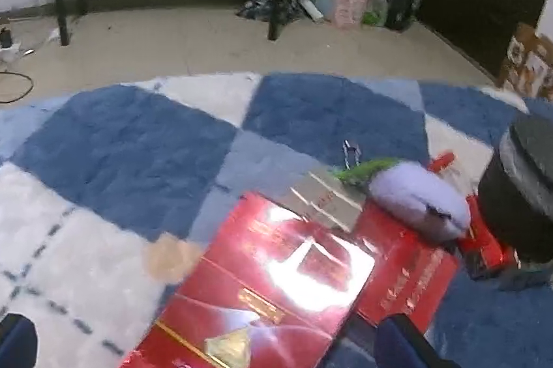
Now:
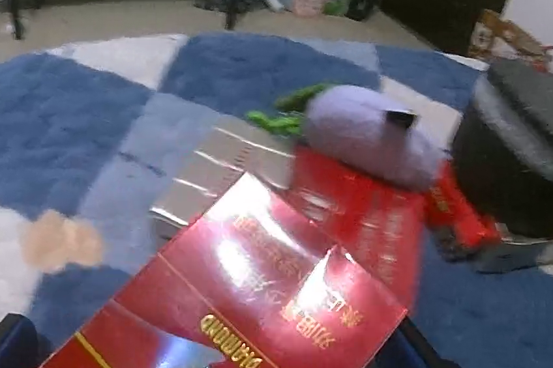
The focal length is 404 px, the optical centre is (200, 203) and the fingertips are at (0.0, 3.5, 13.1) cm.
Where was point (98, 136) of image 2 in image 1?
[199, 170]
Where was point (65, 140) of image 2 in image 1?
[169, 172]
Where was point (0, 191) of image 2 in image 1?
[118, 215]
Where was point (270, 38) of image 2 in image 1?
[329, 78]
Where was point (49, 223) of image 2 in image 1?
[166, 243]
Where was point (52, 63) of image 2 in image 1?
[145, 97]
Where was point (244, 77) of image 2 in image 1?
[311, 117]
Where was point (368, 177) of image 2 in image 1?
[415, 232]
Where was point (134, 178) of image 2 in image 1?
[230, 206]
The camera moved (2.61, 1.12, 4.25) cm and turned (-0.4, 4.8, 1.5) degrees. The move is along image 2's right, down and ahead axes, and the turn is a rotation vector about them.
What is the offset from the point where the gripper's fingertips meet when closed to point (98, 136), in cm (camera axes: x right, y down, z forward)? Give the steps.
Match in image 1: (199, 170)
Lens distortion: small
With the camera's turn undone = (199, 170) rotated by (0.4, -4.8, -1.5) degrees = (164, 168)
Shift in x = 164 - 98 = 66 px
Pixels from centre = 164 - 200 = -36 px
Depth = (focal length · move right - pixels from centre · move ahead) / shift = (404 · 2.61 - (-36) · 4.25) / 66 = (1054.44 - (-153)) / 66 = 1207.44 / 66 = 18.3 cm
Right of the camera = (x - centre x) · depth / focal length = (98 - 200) · 18.3 / 404 = -4.6 cm
Down from the camera = (y - centre y) · depth / focal length = (136 - 203) · 18.3 / 404 = -3.0 cm
From the fingertips = (right, down, depth) - fingertips = (-4.6, -3.0, 18.3) - (0.0, 3.5, 13.1) = (-4.6, -6.5, 5.2) cm
Between the fingers? no
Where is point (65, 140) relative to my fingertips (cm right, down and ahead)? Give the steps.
Match in image 1: (169, 172)
Lens distortion: too large to triangulate
Estimated depth ≈ 18.0 cm
Right of the camera ≈ -6.3 cm
Down from the camera ≈ -2.9 cm
From the fingertips = (right, down, depth) - fingertips = (-6.3, -2.9, 18.0) - (0.0, 3.5, 13.1) = (-6.3, -6.4, 4.9) cm
Between the fingers? no
